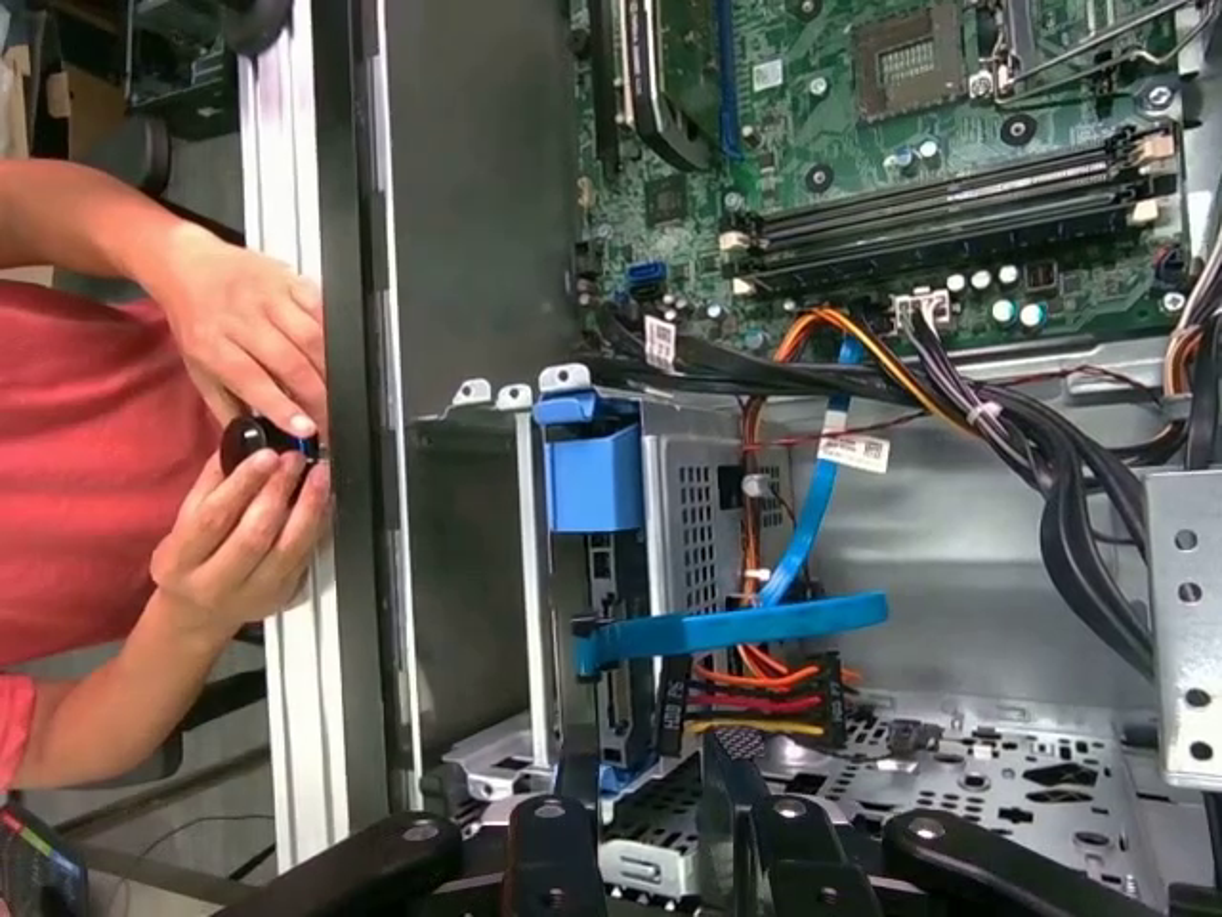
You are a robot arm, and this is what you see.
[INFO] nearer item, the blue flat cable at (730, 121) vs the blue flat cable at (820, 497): The blue flat cable at (820, 497).
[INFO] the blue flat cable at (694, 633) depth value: 166 millimeters.
